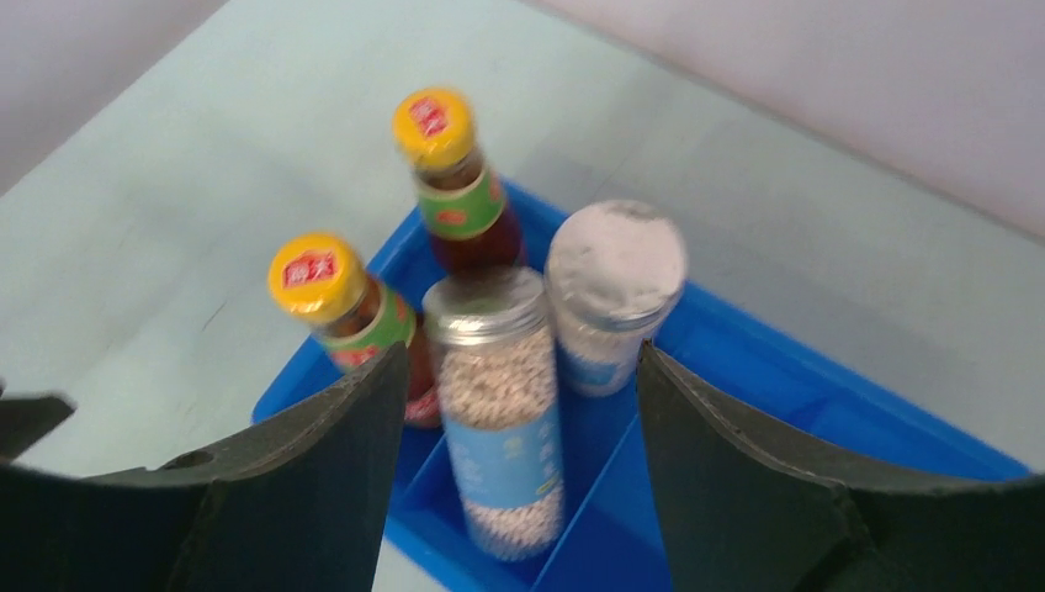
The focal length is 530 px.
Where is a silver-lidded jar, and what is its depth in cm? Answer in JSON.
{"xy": [488, 326], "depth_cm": 23.1}
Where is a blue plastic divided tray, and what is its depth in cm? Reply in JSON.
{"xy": [608, 554], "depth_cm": 32.0}
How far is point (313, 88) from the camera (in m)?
0.48
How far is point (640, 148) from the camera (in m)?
0.43
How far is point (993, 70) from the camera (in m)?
0.32
